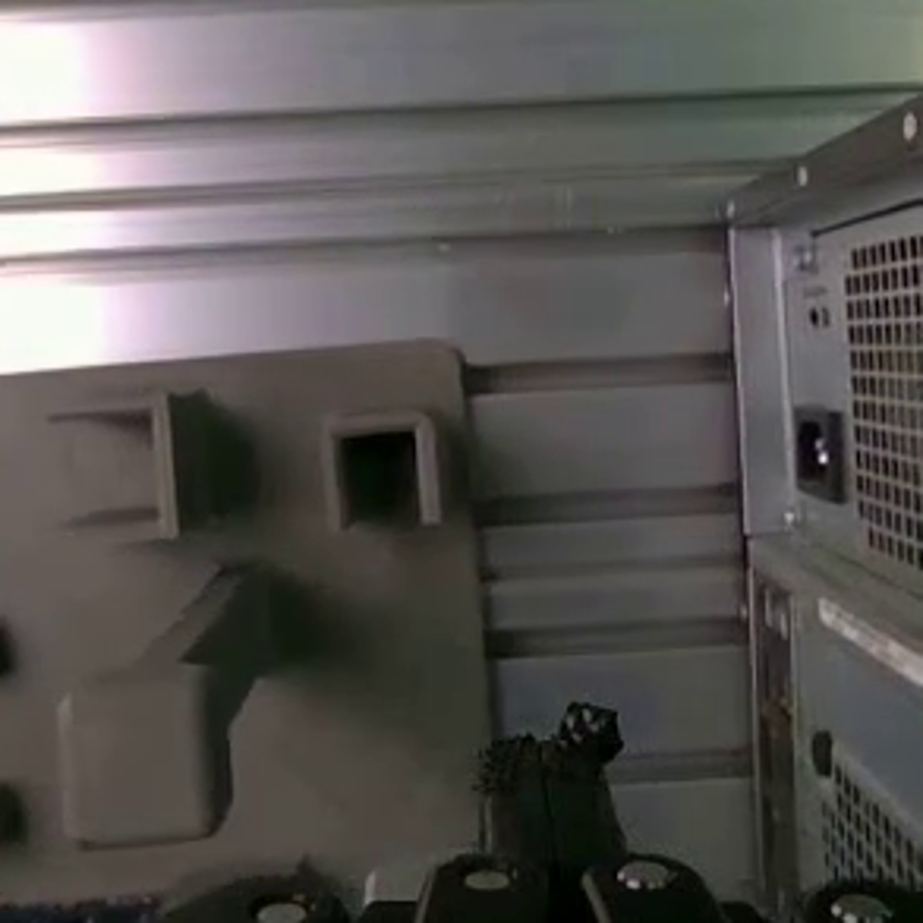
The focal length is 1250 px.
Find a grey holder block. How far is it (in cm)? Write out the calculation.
Position in the image: (146, 776)
Edge pixels: (82, 685), (227, 728)
Size in the image = √((227 - 82)² + (728 - 685)²) = 151 px
Real size ≈ 2.8 cm
Depth = focal length · real size / size in the image = 1250 · 2.8 / 151 = 23.2 cm
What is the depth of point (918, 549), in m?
0.272
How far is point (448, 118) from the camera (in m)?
0.379
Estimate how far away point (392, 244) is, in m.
0.378
